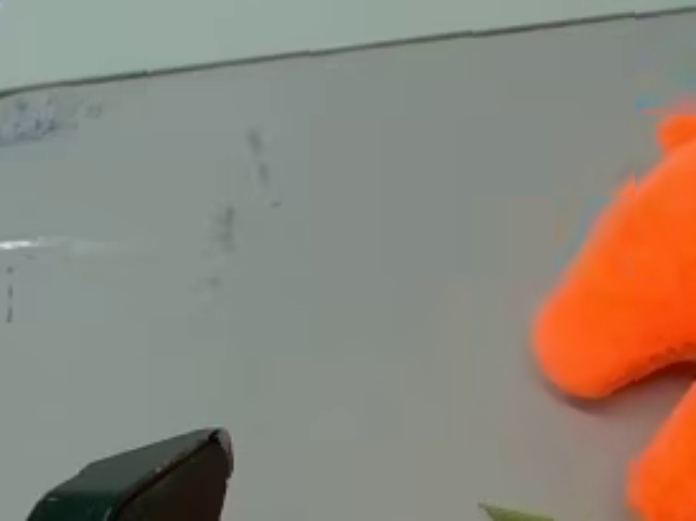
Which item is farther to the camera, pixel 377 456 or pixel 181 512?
pixel 377 456

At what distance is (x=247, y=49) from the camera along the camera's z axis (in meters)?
0.313

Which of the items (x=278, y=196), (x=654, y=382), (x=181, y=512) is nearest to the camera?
(x=181, y=512)

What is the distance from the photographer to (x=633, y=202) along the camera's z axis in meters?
0.195

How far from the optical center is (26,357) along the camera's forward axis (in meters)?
0.251

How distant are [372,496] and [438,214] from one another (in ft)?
0.261

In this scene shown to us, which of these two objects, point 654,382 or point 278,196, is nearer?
point 654,382

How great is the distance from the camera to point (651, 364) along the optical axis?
0.633 feet

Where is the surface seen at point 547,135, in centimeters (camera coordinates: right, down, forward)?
(5.1, -3.2, 26.0)

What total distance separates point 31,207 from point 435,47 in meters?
0.120

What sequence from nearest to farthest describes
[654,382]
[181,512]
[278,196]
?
[181,512] < [654,382] < [278,196]

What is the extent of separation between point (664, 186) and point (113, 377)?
0.433 feet

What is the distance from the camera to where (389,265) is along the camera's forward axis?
24.3 cm

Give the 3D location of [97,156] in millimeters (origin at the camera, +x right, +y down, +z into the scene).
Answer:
(-69, -28, 297)

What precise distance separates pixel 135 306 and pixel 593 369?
0.115 metres

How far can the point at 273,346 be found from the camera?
0.234 meters

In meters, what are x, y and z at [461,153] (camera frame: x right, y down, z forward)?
(0.029, -0.027, 0.263)

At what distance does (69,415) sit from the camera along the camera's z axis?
9.28 inches

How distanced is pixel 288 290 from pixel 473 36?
0.328 ft

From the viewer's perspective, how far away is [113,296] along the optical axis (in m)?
0.259

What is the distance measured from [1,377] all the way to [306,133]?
0.101m

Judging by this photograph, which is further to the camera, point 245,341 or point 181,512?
point 245,341

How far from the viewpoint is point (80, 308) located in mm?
258
